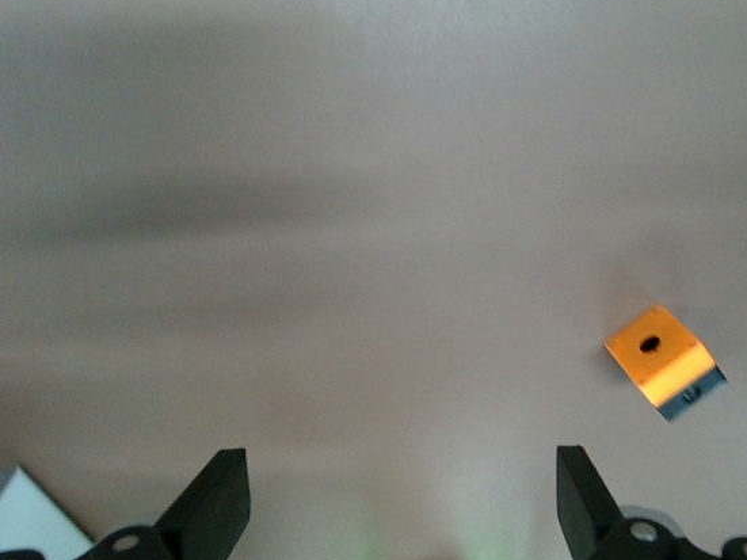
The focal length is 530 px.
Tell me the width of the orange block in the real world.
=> 96 millimetres
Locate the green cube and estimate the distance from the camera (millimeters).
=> No green cube visible
